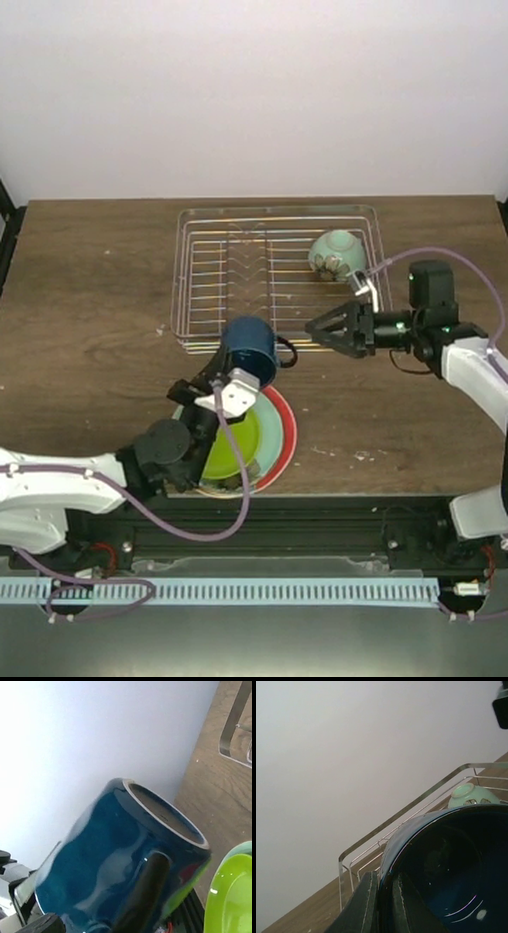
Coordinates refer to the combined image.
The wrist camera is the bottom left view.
how far forward along the approach axis is the mug @ (105,857) relative to the finger tips
(Unit: inches) Roughly is fine.
2 inches
